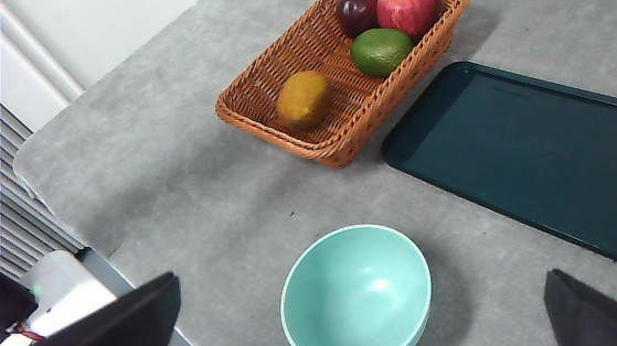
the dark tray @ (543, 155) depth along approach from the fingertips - 13 inches
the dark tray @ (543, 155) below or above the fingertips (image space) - above
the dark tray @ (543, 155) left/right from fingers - 7 inches to the right
